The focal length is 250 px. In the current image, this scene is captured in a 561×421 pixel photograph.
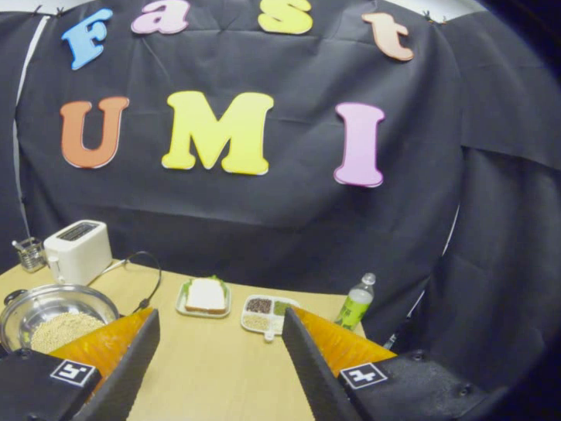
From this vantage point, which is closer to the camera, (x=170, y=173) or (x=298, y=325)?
(x=298, y=325)

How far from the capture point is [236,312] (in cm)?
61.2

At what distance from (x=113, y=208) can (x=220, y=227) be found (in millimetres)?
406

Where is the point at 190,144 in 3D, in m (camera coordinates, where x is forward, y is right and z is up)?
(0.766, -0.291, 0.256)

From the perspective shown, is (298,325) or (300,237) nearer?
(298,325)

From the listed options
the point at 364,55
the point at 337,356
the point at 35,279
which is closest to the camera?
the point at 337,356

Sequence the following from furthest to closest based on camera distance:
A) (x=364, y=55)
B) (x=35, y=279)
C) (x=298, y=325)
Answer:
(x=364, y=55), (x=35, y=279), (x=298, y=325)

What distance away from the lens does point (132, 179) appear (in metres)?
0.740

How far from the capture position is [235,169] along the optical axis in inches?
30.97

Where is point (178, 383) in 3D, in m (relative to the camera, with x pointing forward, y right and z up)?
(0.347, -0.175, -0.391)

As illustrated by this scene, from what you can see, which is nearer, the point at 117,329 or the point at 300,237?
the point at 117,329

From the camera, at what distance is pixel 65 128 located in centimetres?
61.0

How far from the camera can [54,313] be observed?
0.334m

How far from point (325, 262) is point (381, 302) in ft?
1.135

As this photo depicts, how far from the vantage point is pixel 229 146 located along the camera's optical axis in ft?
2.534

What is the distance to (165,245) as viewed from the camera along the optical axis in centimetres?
81.6

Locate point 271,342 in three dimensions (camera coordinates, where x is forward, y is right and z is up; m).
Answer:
(0.525, -0.003, -0.359)

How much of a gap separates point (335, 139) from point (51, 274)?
104.5 cm

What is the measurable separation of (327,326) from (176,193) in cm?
77.6

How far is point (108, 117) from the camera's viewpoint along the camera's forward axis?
645 millimetres

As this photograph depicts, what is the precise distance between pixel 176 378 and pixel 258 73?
39.10 inches

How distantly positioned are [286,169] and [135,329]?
2.403ft

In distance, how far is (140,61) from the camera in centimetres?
63.0
